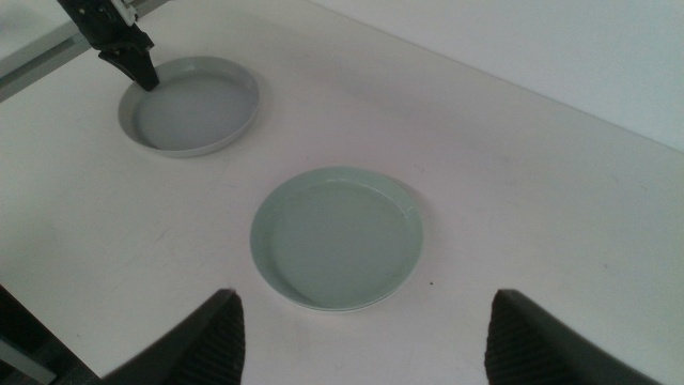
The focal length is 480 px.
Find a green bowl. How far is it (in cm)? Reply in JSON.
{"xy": [337, 241], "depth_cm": 52.3}
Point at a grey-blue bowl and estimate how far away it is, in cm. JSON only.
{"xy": [192, 107], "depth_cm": 66.7}
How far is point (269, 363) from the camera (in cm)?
44.9
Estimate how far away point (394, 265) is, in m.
0.502
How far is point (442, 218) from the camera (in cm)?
54.1
